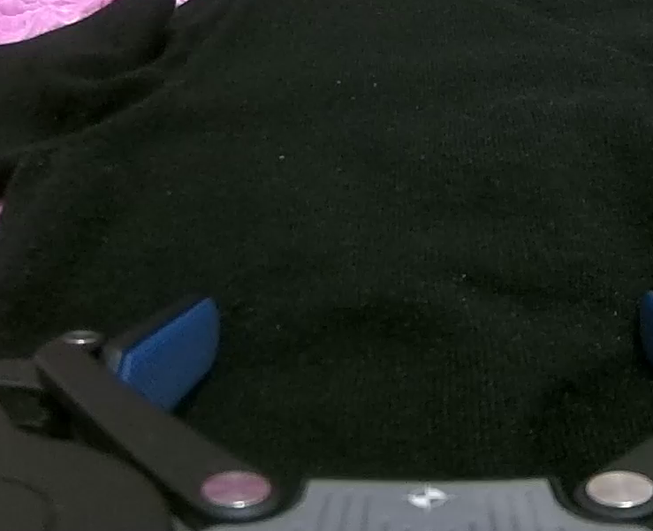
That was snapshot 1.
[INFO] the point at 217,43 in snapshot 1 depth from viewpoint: 257 millimetres
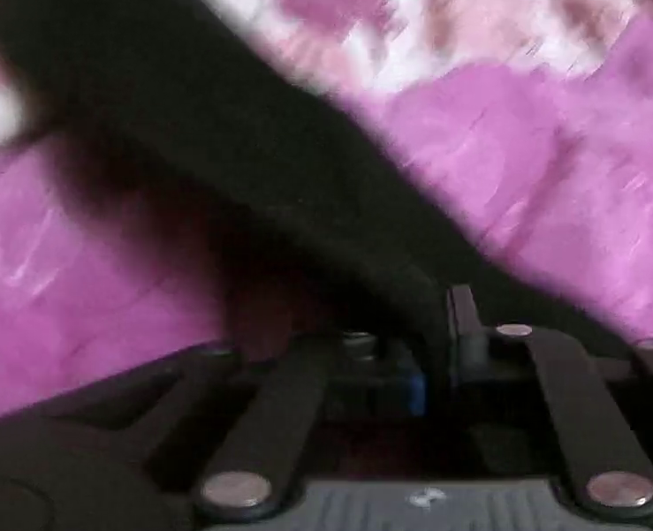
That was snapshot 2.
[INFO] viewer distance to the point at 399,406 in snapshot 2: 100 millimetres
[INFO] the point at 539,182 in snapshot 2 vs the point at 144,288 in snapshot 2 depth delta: 117 millimetres
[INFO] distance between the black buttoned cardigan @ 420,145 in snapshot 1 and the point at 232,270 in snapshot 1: 68 millimetres
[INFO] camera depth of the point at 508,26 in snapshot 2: 454 millimetres
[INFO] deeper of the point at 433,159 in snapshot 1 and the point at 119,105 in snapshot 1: the point at 119,105 in snapshot 1
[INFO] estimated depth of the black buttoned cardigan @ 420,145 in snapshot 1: 192 millimetres
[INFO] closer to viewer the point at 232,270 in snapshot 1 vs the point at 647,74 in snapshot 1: the point at 232,270 in snapshot 1
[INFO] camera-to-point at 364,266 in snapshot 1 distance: 161 millimetres
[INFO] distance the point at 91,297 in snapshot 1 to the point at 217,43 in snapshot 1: 132 millimetres
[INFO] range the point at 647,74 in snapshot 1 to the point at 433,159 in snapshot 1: 83 millimetres
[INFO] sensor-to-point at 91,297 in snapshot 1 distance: 171 millimetres
